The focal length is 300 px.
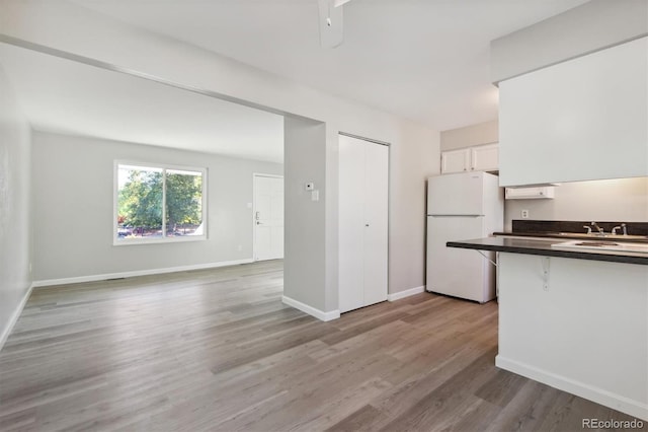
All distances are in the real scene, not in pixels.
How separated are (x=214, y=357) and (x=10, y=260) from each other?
7.62 feet

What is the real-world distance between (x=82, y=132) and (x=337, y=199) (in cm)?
433

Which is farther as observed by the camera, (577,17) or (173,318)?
(173,318)

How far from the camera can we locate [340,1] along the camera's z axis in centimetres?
145

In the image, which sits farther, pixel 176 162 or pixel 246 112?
pixel 176 162

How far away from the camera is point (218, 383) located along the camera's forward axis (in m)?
2.05

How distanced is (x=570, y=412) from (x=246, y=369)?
2.08 metres

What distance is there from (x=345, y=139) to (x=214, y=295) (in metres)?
2.82

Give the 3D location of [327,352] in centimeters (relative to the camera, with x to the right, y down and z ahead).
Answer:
(3, 114, 252)

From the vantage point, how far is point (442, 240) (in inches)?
165

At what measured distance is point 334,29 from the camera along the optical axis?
1.61m

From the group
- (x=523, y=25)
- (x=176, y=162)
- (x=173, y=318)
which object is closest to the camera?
(x=523, y=25)

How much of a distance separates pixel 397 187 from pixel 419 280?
4.74ft

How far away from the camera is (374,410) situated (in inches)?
69.8

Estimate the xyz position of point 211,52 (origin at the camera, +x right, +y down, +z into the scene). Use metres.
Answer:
(-0.92, -1.33, 2.44)

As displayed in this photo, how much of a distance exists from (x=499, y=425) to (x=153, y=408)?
1.99m

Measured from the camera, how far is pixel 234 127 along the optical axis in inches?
176

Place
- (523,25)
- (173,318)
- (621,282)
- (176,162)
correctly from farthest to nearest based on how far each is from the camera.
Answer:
(176,162) > (173,318) > (523,25) > (621,282)

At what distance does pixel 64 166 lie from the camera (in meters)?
4.89

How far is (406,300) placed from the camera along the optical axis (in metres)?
4.01

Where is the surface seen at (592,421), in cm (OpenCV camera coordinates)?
(150, 114, 167)

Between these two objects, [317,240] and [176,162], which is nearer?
[317,240]

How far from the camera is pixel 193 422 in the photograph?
65.5 inches
